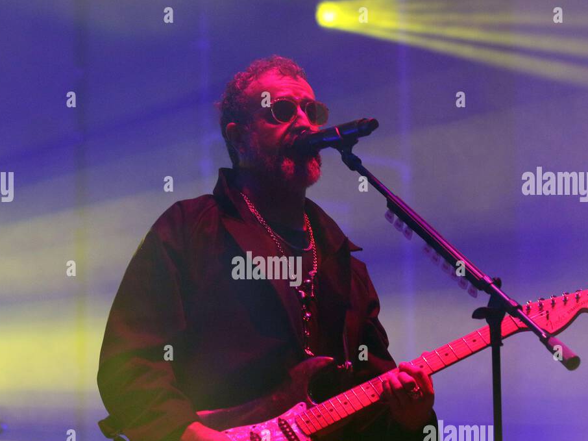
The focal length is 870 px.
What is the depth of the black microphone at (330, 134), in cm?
267.4
